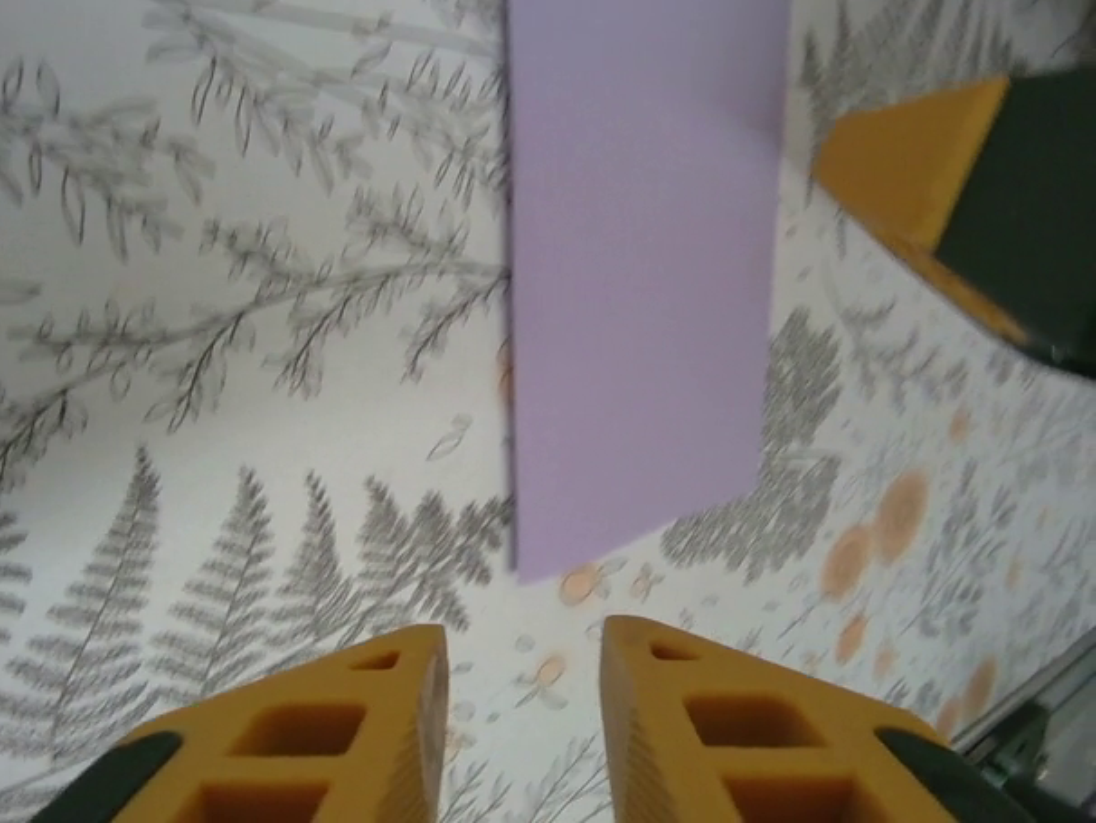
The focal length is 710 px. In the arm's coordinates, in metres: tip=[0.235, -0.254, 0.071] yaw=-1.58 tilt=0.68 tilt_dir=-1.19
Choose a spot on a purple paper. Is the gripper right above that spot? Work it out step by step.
Purple paper: at (648, 62)
Where the gripper would land: (336, 516)
Error right in the image ~ 0.084 m
Error up in the image ~ 0.095 m
Image right, in the arm's axes = (cos(yaw), sin(yaw)) = (cos(-1.58), sin(-1.58)) = (-0.009, -1.000)
Image up, in the arm's axes = (-sin(yaw), cos(yaw)) = (1.000, -0.009)
Move = error right * image right + error up * image up = 0.084 * (-0.009, -1.000) + 0.095 * (1.000, -0.009) = (0.094, -0.085) m
New position = tip + move = (0.235, -0.254) + (0.094, -0.085) = (0.329, -0.339) m
Length of the move = sqrt(0.094**2 + (-0.085)**2) = 0.127 m
Lined up (within 0.02 m)? 0.127 >= 0.02, so no
